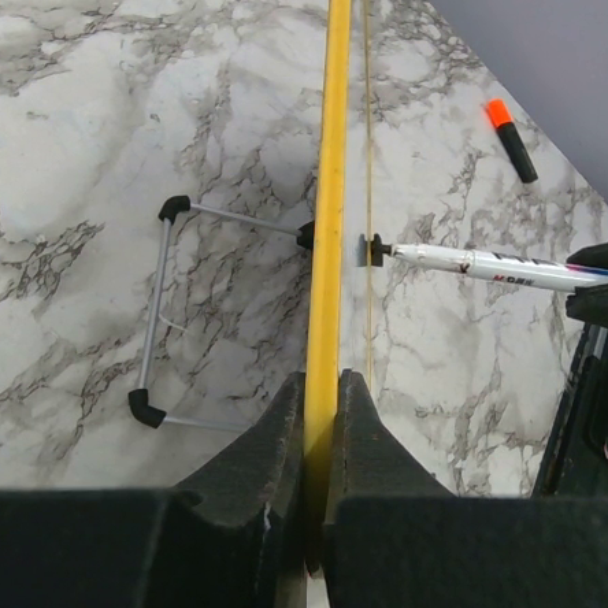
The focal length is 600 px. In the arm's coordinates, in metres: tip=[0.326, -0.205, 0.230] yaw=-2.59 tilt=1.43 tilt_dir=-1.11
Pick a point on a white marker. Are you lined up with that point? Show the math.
White marker: at (488, 266)
Going straight down, the gripper lands at: (119, 525)
Error right in the image ~ 0.063 m
Error up in the image ~ 0.059 m
Image right, in the arm's axes = (cos(yaw), sin(yaw)) = (cos(-2.59), sin(-2.59)) = (-0.852, -0.524)
Image up, in the arm's axes = (-sin(yaw), cos(yaw)) = (0.524, -0.852)
Move = error right * image right + error up * image up = 0.063 * (-0.852, -0.524) + 0.059 * (0.524, -0.852) = (-0.023, -0.083) m
Goal = tip + move = (0.326, -0.205) + (-0.023, -0.083) = (0.303, -0.288) m
Distance to move = sqrt((-0.023)**2 + (-0.083)**2) = 0.086 m
Lined up (within 0.02 m)? 0.086 >= 0.02, so no
